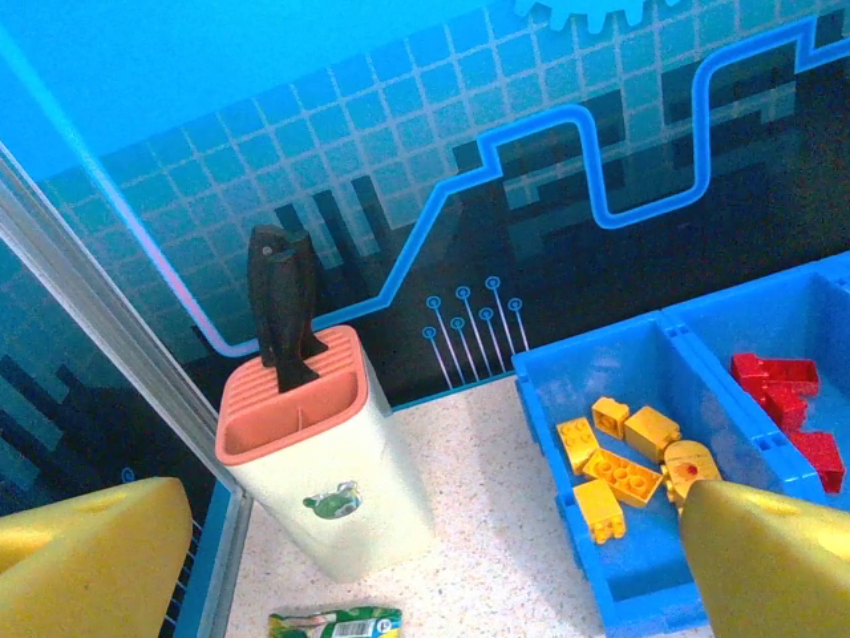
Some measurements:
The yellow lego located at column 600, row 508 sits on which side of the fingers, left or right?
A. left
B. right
B
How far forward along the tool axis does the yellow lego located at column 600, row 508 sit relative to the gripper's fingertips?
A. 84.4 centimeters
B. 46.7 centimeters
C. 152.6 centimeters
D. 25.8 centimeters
D
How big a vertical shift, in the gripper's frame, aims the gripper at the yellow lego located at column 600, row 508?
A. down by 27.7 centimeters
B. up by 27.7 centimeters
A
